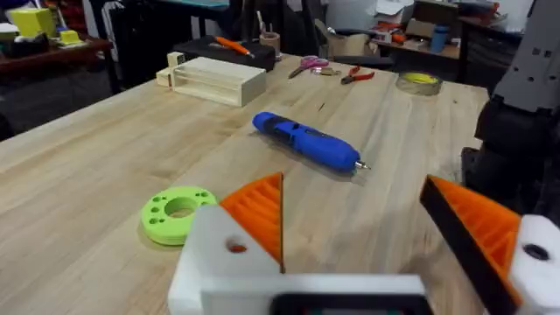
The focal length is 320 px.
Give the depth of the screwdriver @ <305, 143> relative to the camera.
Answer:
49.7 centimeters
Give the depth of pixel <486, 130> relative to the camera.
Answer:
39.8 centimeters
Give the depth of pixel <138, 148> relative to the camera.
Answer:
52.3 centimeters
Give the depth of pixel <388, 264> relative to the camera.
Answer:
34.8 centimeters
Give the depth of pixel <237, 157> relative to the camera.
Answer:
51.2 centimeters
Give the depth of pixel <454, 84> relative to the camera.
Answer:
84.4 centimeters
